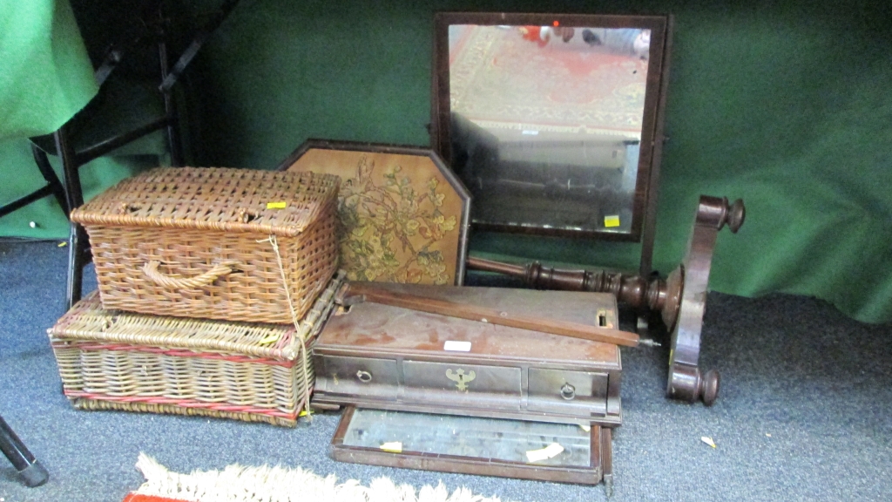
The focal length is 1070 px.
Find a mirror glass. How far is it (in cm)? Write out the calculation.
Pixel: (551, 119)
Endpoints: (480, 14), (635, 240)
Apparent size = sqrt((635 - 480)^2 + (240 - 14)^2) = 274 px
True size ≈ 55.4 cm
Distance = focal length * true size / apparent size = 1070 * 55.4 / 274 = 216.3 cm
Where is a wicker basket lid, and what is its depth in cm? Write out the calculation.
Pixel: (213, 200)
Endpoints: (71, 213), (336, 196)
Apparent size = sqrt((336 - 71)^2 + (213 - 196)^2) = 266 px
True size ≈ 46.2 cm
Distance = focal length * true size / apparent size = 1070 * 46.2 / 266 = 185.8 cm
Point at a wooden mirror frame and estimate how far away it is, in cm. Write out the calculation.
Pixel: (648, 116)
Endpoints: (435, 20), (658, 170)
Apparent size = sqrt((658 - 435)^2 + (170 - 20)^2) = 269 px
True size ≈ 53.3 cm
Distance = focal length * true size / apparent size = 1070 * 53.3 / 269 = 212.0 cm
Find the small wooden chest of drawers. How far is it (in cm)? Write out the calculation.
Pixel: (474, 359)
Endpoints: (313, 354), (621, 364)
Apparent size = sqrt((621 - 313)^2 + (364 - 354)^2) = 308 px
True size ≈ 54.0 cm
Distance = focal length * true size / apparent size = 1070 * 54.0 / 308 = 187.6 cm
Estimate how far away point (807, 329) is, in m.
2.178
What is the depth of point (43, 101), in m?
1.631
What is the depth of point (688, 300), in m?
1.965
